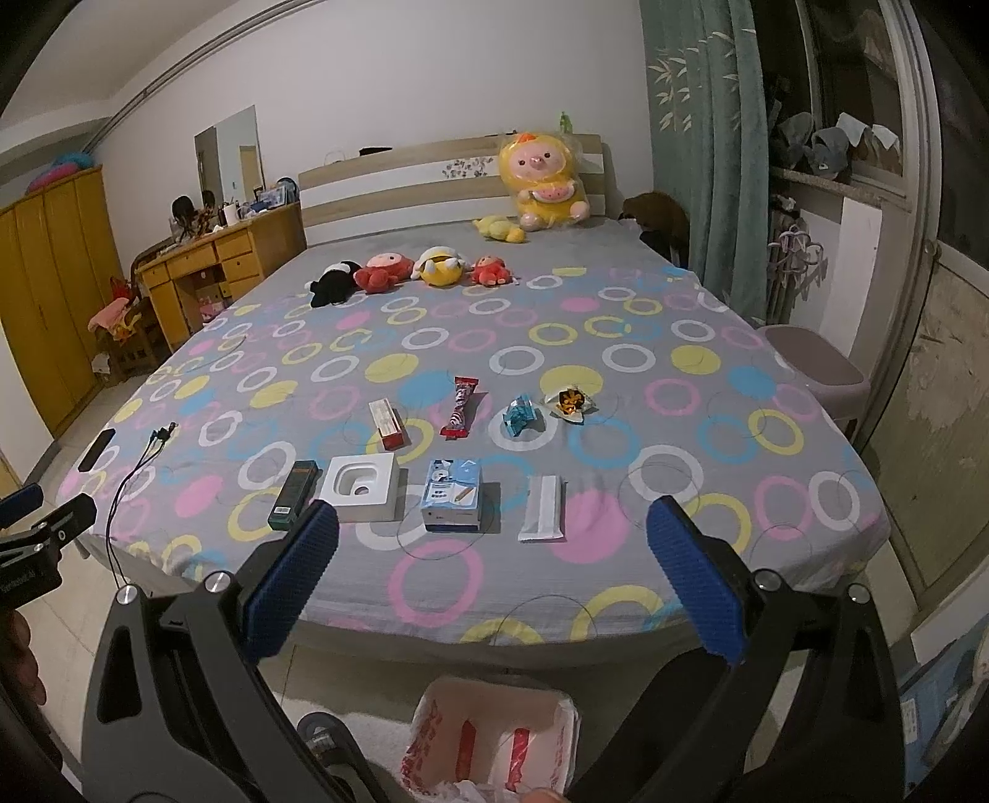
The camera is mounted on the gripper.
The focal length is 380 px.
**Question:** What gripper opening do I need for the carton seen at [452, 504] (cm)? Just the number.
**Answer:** 6.4

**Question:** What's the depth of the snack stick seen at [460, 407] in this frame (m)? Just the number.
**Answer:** 0.578

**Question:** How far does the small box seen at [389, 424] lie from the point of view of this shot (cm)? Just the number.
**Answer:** 56.0

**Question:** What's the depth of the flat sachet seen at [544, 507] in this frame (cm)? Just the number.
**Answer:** 43.1

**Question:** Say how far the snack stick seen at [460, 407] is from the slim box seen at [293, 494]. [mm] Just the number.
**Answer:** 279

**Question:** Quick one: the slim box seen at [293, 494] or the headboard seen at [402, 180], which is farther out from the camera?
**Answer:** headboard

